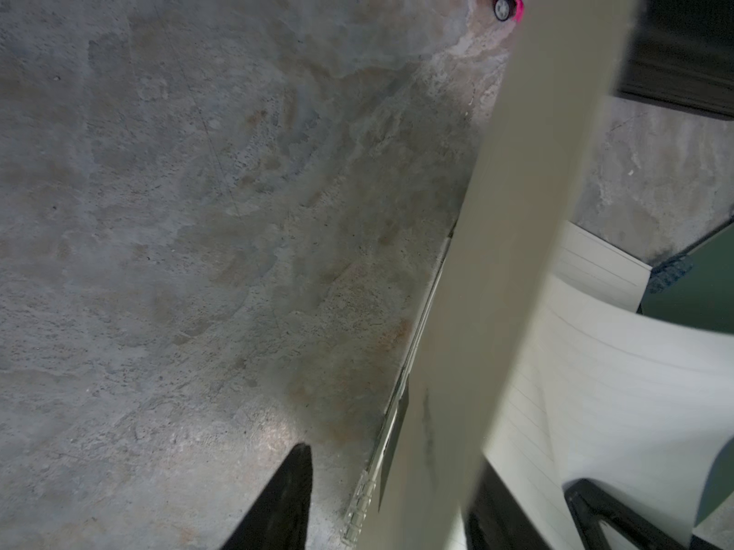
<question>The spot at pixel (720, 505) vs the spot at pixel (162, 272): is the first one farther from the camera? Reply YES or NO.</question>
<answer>YES</answer>
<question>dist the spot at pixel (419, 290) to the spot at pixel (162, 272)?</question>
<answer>15.4 centimeters</answer>
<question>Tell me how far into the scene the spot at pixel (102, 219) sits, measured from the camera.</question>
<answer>17.1 centimeters</answer>
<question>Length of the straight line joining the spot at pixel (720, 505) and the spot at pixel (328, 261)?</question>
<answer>49.0 centimeters</answer>
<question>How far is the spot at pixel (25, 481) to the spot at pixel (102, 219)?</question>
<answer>13.6 centimeters</answer>
